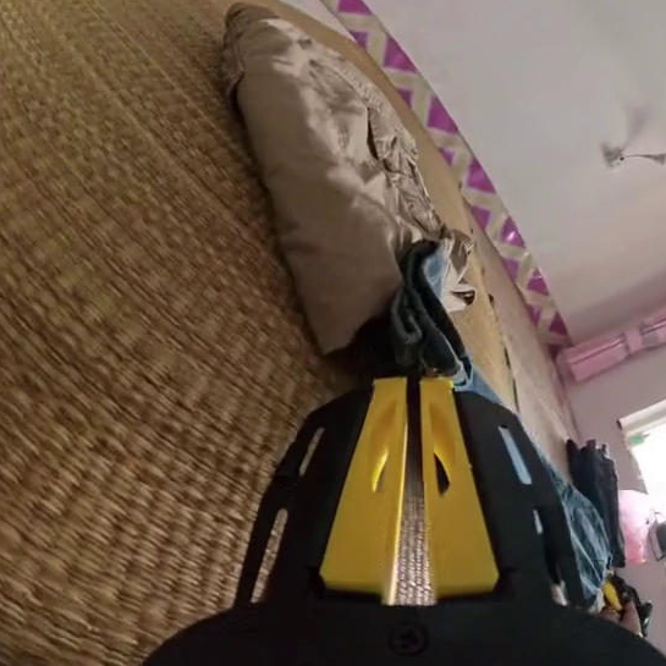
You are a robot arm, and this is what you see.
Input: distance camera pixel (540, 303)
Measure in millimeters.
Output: 2504 millimeters
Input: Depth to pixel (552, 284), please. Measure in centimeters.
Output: 239.1 centimeters
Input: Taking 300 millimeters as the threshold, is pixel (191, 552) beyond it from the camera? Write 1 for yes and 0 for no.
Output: 0
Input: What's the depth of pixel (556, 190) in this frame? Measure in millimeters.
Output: 1967 millimeters
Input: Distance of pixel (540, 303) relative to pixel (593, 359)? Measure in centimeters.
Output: 65.4 centimeters
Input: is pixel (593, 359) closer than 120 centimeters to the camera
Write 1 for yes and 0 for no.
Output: 0
